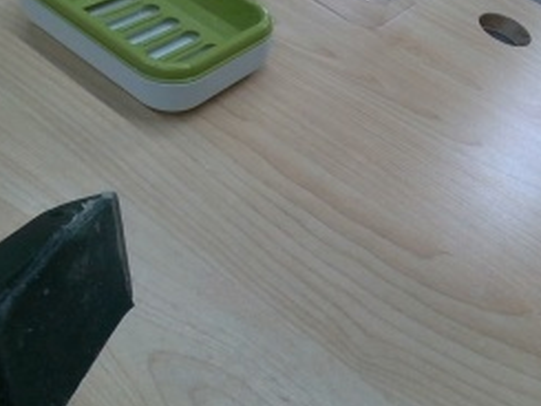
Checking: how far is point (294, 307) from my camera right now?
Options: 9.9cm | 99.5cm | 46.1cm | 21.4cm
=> 21.4cm
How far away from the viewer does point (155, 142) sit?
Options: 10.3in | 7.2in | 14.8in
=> 10.3in
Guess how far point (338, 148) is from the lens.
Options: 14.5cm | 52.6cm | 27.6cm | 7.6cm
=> 27.6cm
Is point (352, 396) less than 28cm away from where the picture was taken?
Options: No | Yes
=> Yes
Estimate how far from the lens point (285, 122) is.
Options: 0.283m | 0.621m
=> 0.283m
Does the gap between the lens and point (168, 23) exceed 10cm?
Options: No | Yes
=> Yes
